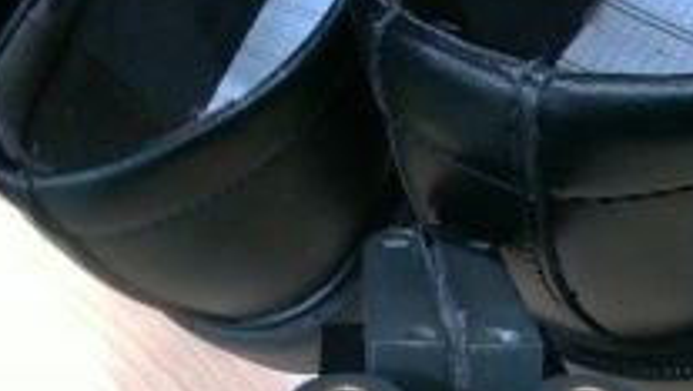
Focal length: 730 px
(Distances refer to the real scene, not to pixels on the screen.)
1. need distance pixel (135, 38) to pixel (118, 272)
7.5 cm
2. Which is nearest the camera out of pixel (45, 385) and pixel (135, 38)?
pixel (135, 38)
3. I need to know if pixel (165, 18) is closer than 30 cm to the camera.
yep
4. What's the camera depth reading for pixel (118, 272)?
14.2 cm
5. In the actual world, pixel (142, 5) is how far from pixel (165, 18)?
0.7 cm
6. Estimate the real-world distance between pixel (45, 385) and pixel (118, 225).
25.3 cm
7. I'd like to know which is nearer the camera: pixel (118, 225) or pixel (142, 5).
pixel (118, 225)
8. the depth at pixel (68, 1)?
18.0 cm
